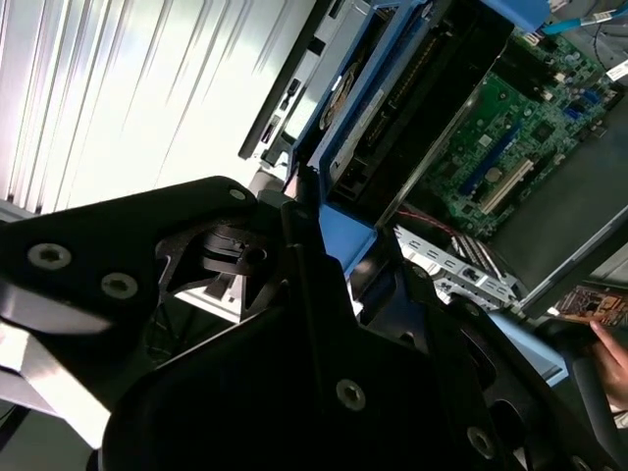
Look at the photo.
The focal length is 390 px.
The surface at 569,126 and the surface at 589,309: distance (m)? 0.313m
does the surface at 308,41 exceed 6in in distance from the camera yes
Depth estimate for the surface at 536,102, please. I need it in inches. 17.9in
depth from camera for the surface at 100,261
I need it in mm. 70mm
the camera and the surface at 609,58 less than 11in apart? no
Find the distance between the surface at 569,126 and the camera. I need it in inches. 18.3in
